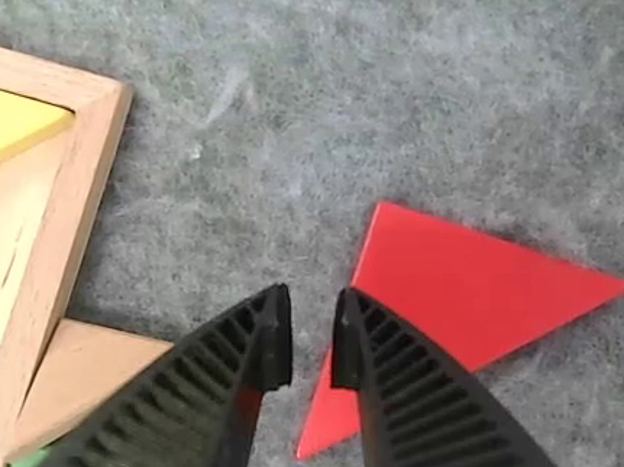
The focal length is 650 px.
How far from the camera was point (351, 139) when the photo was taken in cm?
17.5

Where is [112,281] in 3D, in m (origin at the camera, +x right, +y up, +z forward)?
(-0.052, -0.012, 0.175)

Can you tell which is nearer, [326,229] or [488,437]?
[488,437]

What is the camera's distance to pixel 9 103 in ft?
0.549

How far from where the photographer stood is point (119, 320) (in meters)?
0.174

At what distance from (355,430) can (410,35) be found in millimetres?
106

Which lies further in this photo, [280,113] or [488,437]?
[280,113]

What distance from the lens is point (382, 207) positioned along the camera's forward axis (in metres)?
0.167

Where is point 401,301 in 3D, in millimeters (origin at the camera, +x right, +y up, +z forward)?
(23, -17, 165)

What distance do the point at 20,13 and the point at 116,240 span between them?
0.068 meters

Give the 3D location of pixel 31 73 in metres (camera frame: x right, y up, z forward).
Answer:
(-0.072, 0.041, 0.169)

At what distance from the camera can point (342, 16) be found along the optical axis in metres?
0.178

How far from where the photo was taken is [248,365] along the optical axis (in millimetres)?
112

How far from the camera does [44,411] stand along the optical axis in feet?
0.536

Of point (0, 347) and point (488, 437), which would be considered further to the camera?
point (0, 347)

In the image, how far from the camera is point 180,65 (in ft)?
0.584

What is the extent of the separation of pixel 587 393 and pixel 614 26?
10.0 centimetres

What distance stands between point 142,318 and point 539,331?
0.102 meters

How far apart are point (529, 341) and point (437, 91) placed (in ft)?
0.230

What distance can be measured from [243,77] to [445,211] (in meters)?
0.066

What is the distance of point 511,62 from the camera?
176 mm
